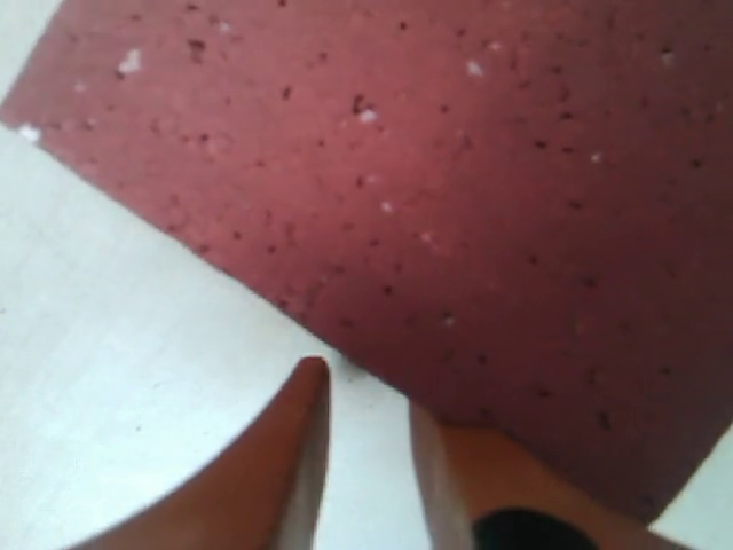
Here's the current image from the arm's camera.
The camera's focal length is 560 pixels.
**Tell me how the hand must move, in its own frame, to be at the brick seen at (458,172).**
0.5 in to the right, 2.1 in up, 0.8 in back

